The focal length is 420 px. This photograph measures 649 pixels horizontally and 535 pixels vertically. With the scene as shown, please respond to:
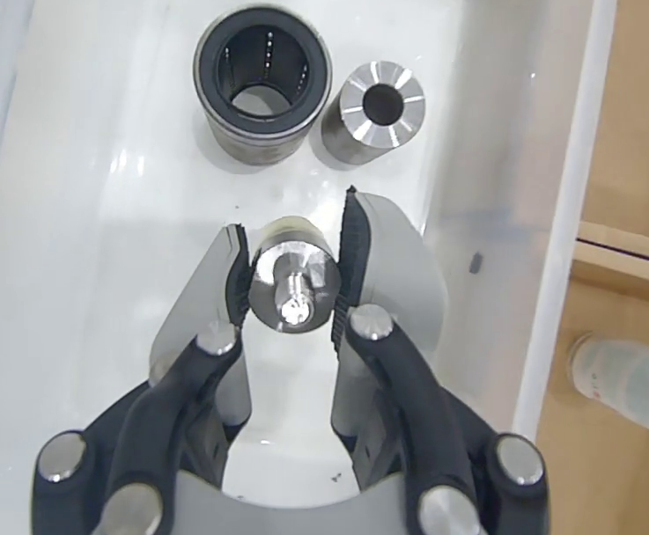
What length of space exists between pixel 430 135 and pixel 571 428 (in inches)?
7.79

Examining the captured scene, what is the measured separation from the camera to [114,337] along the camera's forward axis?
217mm

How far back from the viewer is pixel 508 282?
0.165 metres

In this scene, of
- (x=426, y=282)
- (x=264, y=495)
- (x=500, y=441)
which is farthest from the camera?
(x=264, y=495)

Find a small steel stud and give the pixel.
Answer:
[285, 294]

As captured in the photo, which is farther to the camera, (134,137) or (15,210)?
(134,137)

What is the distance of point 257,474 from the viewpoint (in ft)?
0.780

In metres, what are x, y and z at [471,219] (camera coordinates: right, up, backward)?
(0.069, 0.023, -0.200)

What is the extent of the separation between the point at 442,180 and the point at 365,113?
77 mm

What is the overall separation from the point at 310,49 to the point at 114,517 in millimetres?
149

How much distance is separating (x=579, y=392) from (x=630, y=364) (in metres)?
0.052

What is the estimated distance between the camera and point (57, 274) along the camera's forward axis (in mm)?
206

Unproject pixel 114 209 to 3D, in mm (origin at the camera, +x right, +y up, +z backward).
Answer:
(-109, 29, -210)

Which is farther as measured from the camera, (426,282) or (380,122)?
(380,122)

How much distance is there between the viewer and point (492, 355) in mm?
168

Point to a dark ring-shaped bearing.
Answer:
[261, 94]

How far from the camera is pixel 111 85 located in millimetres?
201

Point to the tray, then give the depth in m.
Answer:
(589, 69), 0.140 m

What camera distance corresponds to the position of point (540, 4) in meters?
0.170

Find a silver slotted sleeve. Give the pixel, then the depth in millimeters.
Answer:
(375,111), 185 millimeters

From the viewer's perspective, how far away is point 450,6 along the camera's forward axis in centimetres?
22.4
